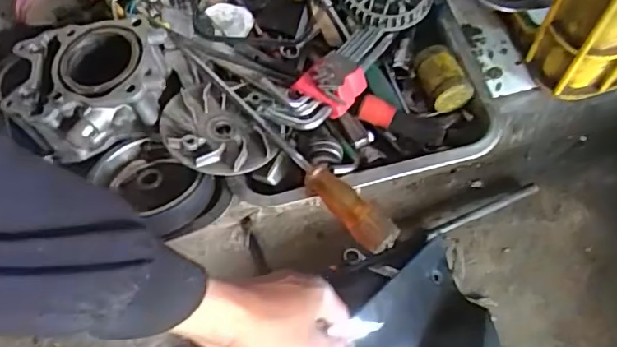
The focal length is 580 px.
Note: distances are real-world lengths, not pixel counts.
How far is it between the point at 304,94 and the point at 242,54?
8.8 cm

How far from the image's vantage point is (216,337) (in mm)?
347

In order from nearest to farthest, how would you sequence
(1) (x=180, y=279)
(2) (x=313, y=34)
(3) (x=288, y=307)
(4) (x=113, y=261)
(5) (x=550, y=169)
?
(4) (x=113, y=261) < (1) (x=180, y=279) < (3) (x=288, y=307) < (2) (x=313, y=34) < (5) (x=550, y=169)

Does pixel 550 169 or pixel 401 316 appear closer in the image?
pixel 401 316

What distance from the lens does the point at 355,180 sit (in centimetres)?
50.6

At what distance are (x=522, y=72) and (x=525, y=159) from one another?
4.39 inches

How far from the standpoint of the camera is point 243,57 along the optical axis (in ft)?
1.814

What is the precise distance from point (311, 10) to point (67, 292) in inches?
16.45

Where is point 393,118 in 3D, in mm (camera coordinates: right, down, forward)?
(79, -51, 535)

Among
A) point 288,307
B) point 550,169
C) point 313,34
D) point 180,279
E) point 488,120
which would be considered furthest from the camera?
point 550,169

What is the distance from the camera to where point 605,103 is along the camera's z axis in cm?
65.1

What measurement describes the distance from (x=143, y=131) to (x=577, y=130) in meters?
0.487

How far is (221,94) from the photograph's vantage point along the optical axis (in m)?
0.540

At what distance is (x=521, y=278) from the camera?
614mm

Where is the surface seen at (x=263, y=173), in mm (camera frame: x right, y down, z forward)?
(-40, 0, 509)

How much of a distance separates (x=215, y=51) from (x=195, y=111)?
66mm

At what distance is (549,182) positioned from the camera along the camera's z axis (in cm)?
65.4

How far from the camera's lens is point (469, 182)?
0.657 meters

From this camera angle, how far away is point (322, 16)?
59.7 centimetres

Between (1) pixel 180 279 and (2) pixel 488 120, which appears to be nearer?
(1) pixel 180 279

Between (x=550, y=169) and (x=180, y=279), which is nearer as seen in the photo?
(x=180, y=279)

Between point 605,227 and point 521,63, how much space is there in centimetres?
20.8

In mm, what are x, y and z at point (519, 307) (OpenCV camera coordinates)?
(221, 140, 602)
